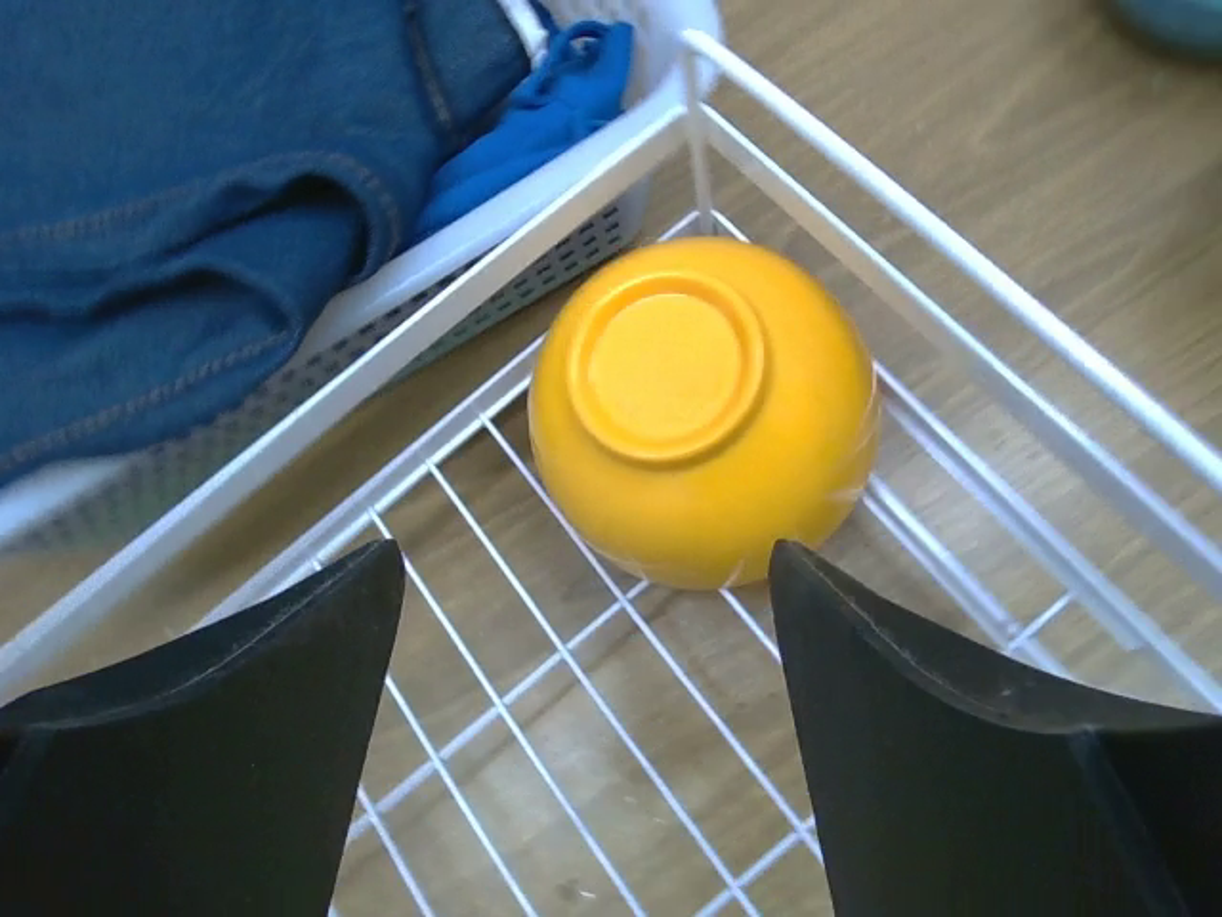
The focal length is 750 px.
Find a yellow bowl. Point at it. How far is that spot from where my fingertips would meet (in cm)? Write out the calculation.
Where the fingertips would meet: at (583, 562), depth ~ 14.9 cm
Yellow bowl: at (707, 405), depth ~ 18.9 cm
Ahead = object depth - fingertip depth = 18.9 - 14.9 = 4.0 cm
Right of the fingertips ~ 2.9 cm
Down from the fingertips ~ -3.4 cm
Distance = sqrt(ahead**2 + right**2 + down**2) = sqrt(4.0**2 + 2.9**2 + (-3.4)**2) = 6.0 cm
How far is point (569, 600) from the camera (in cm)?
29.1
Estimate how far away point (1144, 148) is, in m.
0.297
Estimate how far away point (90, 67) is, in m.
0.261
